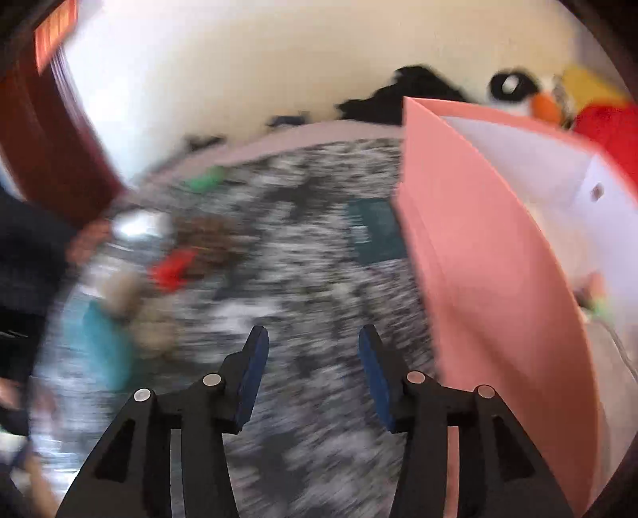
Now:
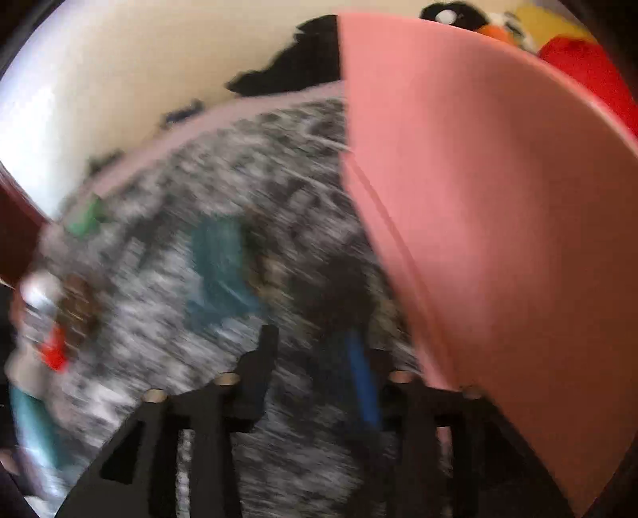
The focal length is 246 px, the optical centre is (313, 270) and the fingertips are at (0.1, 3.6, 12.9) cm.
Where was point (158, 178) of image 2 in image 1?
[292, 163]
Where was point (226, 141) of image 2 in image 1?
[355, 151]
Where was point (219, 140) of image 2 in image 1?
[347, 148]
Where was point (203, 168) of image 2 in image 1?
[340, 165]
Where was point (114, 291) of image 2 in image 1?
[260, 234]
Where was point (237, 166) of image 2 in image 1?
[373, 170]
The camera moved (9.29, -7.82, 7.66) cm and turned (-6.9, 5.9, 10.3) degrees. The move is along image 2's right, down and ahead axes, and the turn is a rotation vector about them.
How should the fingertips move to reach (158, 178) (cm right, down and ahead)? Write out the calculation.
In image 1: (292, 163)
Lens distortion: too large to triangulate
Depth by eye: about 24.1 cm
Right of the camera: about -19.0 cm
Down from the camera: about -11.3 cm
Offset = (right, down, depth) - fingertips = (-19.0, -11.3, 24.1) - (0.1, 3.6, 12.9) = (-19.1, -14.9, 11.2) cm
If I closed now, would that point be between the fingertips? no
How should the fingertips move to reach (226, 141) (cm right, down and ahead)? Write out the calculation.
In image 1: (355, 151)
Lens distortion: too large to triangulate
Depth by eye: about 23.8 cm
Right of the camera: about -9.9 cm
Down from the camera: about -14.7 cm
Offset = (right, down, depth) - fingertips = (-9.9, -14.7, 23.8) - (0.1, 3.6, 12.9) = (-10.0, -18.3, 10.9) cm
If I closed now, would that point be between the fingertips? no
